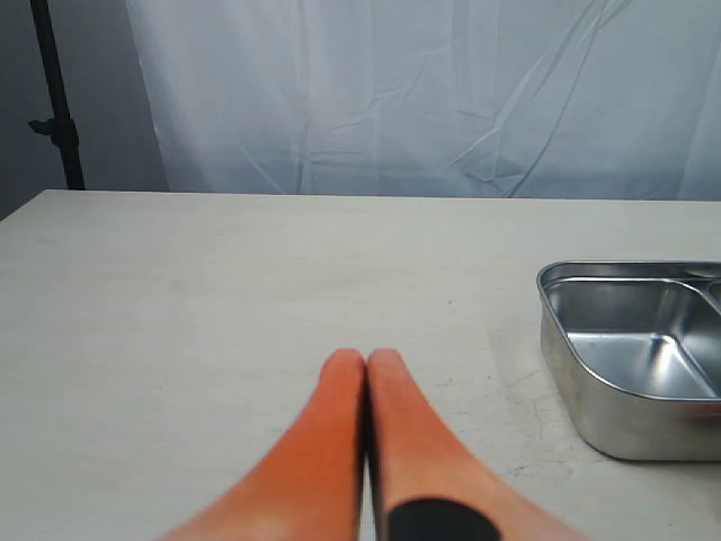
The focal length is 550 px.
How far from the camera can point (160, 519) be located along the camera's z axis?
316 millimetres

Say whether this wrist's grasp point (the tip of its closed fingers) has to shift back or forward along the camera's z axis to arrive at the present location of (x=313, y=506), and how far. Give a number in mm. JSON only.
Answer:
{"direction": "back", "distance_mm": 55}

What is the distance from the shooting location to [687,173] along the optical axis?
0.747 meters

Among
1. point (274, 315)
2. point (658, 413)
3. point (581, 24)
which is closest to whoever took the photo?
point (658, 413)

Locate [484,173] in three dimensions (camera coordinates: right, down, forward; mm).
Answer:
(173, -99, 762)

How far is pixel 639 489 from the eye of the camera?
332 mm

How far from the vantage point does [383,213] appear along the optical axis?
2.182 feet

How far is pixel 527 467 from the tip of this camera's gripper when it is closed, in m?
0.270

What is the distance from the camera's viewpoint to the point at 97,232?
621 mm

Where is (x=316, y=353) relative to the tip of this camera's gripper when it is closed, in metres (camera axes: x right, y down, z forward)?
(-0.036, 0.054, 0.320)

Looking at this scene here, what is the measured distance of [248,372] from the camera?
1.379 feet

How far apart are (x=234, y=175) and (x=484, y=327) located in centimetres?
46.7

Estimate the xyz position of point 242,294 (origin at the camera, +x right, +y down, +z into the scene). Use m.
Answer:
(-0.107, 0.046, 0.513)

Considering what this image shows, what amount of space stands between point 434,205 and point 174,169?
0.382m

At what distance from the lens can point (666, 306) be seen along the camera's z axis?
443 mm

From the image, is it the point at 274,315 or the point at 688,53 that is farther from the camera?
the point at 688,53

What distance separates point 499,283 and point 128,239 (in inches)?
15.54

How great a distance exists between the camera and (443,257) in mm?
573

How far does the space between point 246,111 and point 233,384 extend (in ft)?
1.458

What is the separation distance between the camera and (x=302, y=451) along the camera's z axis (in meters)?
0.078

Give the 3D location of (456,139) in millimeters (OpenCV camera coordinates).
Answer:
(131, -142, 741)

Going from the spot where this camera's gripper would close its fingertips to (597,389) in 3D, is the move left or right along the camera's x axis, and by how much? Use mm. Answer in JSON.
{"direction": "right", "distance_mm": 137}

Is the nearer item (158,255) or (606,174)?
(158,255)

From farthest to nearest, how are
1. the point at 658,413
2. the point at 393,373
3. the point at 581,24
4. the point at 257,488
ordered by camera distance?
the point at 581,24 > the point at 658,413 > the point at 393,373 > the point at 257,488

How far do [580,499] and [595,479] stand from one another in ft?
0.063

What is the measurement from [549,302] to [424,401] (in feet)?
1.072

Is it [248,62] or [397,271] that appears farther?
[248,62]
